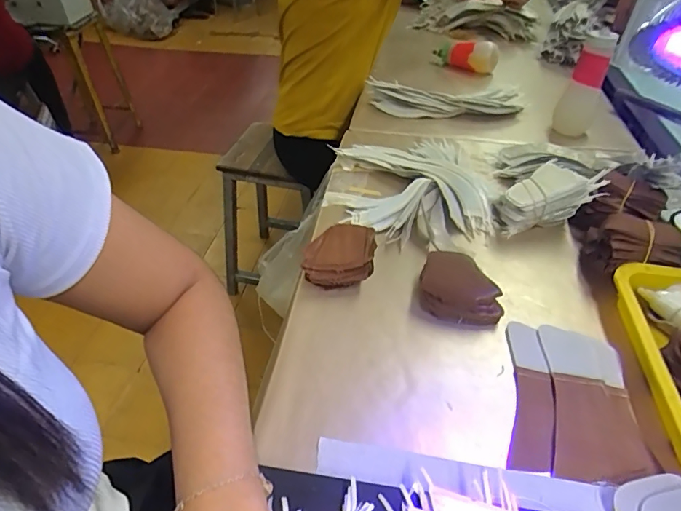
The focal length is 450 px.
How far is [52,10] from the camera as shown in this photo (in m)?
1.77

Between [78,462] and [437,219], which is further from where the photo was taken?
[437,219]

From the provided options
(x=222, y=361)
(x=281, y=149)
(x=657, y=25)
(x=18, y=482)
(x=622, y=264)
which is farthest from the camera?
(x=281, y=149)

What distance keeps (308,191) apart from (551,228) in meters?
0.67

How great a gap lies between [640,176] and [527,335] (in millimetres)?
308

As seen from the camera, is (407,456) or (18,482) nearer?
(18,482)

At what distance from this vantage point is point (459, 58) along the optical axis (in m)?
1.09

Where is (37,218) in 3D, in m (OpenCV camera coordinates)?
(-0.157, -0.019, 0.232)

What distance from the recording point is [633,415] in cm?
41.8

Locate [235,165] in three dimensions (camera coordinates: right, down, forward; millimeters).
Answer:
(-275, -235, 1169)

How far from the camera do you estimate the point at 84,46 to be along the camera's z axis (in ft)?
6.59

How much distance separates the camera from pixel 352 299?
0.53m

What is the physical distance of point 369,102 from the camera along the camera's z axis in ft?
3.05

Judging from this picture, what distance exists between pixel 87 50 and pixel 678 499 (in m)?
2.45

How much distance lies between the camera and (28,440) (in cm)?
19.3

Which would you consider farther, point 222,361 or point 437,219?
point 437,219

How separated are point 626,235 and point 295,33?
79.3 centimetres

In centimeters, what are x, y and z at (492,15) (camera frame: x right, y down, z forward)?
(42.0, -66.3, 123.8)

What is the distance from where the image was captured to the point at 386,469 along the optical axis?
1.253 ft

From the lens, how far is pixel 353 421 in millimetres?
413

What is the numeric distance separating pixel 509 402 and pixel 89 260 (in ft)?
1.25

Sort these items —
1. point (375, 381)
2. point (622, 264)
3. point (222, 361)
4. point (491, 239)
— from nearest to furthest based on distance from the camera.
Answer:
point (222, 361), point (375, 381), point (622, 264), point (491, 239)

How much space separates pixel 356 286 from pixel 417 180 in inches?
8.11
